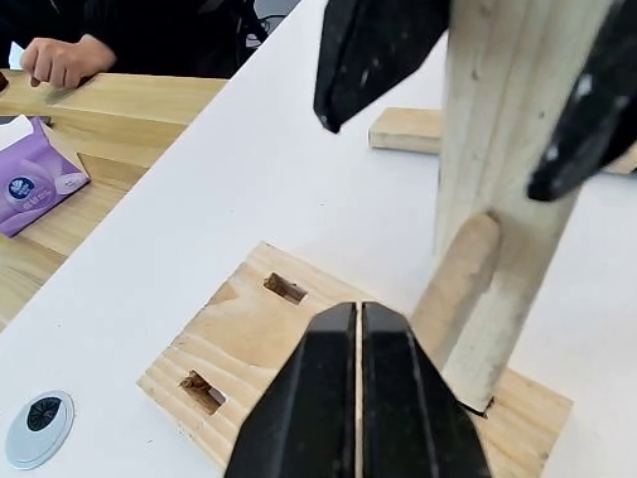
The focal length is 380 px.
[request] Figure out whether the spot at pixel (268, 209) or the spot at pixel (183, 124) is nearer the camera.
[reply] The spot at pixel (268, 209)
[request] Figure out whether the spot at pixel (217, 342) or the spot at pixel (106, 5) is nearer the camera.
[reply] The spot at pixel (217, 342)
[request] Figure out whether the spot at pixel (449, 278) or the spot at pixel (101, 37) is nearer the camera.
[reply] The spot at pixel (449, 278)
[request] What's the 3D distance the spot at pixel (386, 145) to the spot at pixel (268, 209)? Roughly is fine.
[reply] Around 0.12 m
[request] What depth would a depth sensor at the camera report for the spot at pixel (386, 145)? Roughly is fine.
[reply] Around 0.35 m
